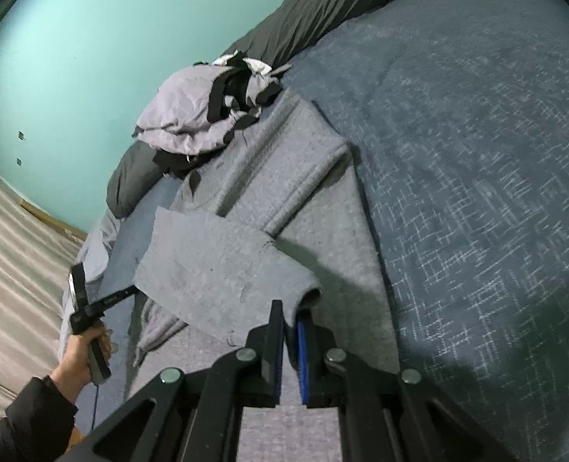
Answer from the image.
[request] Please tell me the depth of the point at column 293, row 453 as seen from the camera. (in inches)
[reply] 4.5
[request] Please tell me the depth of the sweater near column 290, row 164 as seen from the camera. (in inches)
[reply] 11.1
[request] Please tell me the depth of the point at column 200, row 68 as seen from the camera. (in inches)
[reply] 23.9
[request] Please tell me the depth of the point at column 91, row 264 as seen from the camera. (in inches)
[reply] 42.6
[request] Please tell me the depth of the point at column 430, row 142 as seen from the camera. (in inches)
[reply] 7.1
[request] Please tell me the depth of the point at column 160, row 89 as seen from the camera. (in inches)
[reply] 24.6
